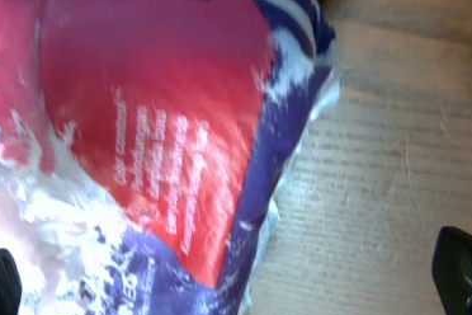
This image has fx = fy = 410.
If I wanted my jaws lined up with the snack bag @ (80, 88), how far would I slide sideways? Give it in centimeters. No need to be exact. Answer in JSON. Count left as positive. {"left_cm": 3}
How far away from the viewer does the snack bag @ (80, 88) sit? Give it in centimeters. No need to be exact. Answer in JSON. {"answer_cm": 8}
